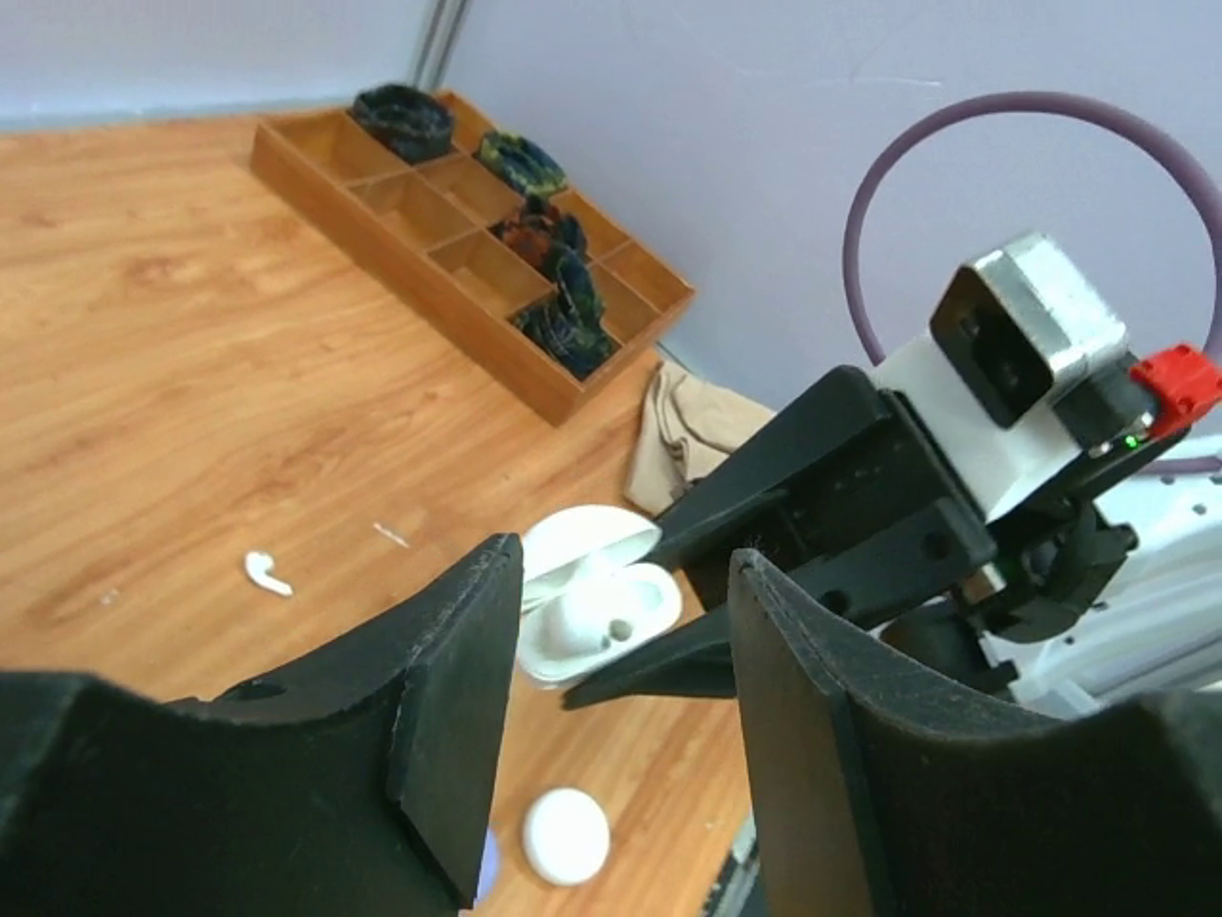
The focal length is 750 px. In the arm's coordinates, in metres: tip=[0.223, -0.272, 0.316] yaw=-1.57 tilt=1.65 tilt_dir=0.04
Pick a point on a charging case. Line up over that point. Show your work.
Charging case: at (596, 602)
Going straight down, the gripper lands at: (316, 914)
Gap right in the picture ≈ 0.015 m
Gap up in the picture ≈ 0.021 m
Picture right, in the arm's axes = (cos(yaw), sin(yaw)) = (cos(-1.57), sin(-1.57)) = (0.001, -1.000)
Picture up, in the arm's axes = (-sin(yaw), cos(yaw)) = (1.000, 0.001)
Move = gap right × picture right + gap up × picture up = 0.015 × (0.001, -1.000) + 0.021 × (1.000, 0.001) = (0.021, -0.015) m
New position = tip + move = (0.223, -0.272) + (0.021, -0.015) = (0.244, -0.287) m
Distance to move = √(0.021² + (-0.015)²) = 0.026 m
Lined up before moving (within 0.02 m)? 0.026 ≥ 0.02, so no
